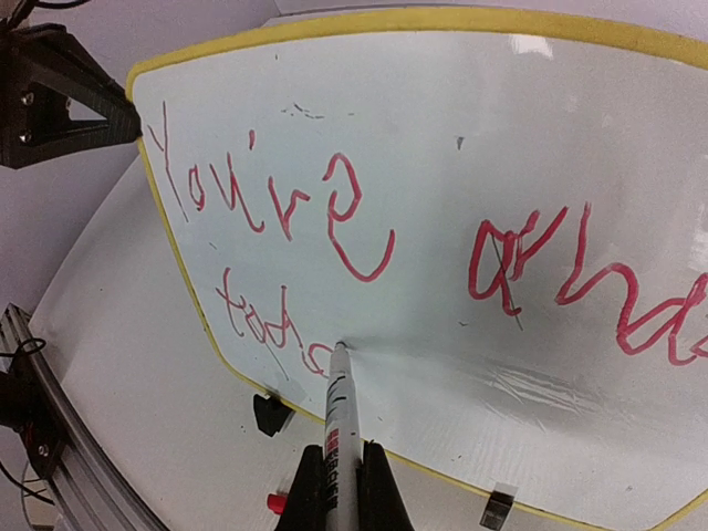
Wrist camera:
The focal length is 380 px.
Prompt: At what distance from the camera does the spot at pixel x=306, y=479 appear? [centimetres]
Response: 7.5 centimetres

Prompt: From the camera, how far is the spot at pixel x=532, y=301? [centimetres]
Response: 9.8 centimetres

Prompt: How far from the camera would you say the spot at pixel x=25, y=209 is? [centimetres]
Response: 41.3 centimetres

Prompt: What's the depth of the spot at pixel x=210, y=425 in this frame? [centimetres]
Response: 27.0 centimetres

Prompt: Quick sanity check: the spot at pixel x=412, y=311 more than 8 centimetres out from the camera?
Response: yes

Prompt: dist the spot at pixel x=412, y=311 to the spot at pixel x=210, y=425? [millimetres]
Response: 222 millimetres

